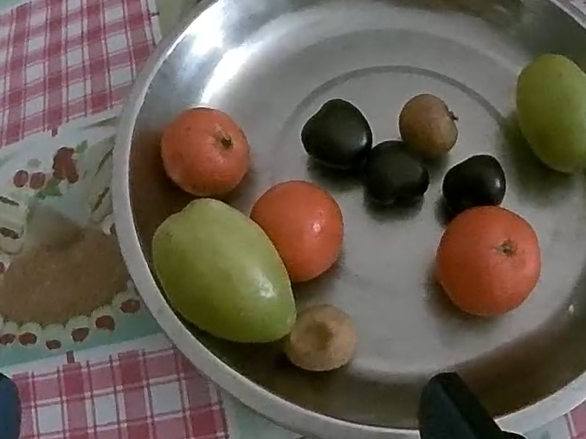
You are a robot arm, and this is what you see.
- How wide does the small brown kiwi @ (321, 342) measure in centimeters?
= 2.4
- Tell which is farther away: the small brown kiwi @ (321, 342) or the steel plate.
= steel plate
